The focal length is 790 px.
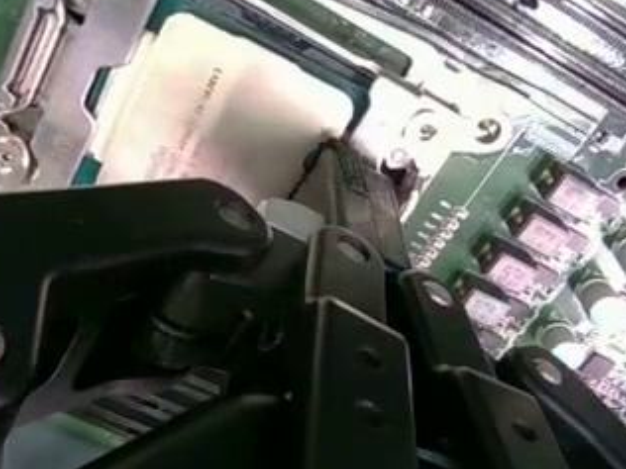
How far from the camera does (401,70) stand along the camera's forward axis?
0.499 ft

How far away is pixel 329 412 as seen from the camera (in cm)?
8.2

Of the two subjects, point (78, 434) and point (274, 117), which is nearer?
point (274, 117)

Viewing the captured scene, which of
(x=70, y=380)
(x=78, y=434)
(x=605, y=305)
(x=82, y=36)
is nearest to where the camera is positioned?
(x=70, y=380)

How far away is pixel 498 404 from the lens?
0.327ft

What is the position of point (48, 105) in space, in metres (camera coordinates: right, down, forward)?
(-0.051, -0.025, 0.150)

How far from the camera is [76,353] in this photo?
10.1cm

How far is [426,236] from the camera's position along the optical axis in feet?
0.567

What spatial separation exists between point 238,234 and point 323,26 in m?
0.054

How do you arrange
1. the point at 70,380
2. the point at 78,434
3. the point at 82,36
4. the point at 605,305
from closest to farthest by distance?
the point at 70,380 < the point at 82,36 < the point at 605,305 < the point at 78,434

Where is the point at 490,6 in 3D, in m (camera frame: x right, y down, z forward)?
(0.033, -0.042, 0.147)

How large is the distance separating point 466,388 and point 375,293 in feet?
0.069

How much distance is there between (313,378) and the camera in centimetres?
8.6

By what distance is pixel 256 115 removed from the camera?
0.150 meters

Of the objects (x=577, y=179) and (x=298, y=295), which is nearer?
(x=298, y=295)

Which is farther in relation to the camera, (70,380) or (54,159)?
(54,159)

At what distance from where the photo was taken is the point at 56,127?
152 millimetres

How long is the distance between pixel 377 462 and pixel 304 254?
2.00 inches

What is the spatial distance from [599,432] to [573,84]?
7.2 cm

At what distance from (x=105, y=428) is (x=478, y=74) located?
0.128m

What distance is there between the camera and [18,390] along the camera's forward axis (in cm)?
7.2

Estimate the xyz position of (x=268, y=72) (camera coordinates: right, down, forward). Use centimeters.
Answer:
(-0.8, -3.0, 14.6)

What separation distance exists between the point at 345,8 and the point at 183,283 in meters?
0.066
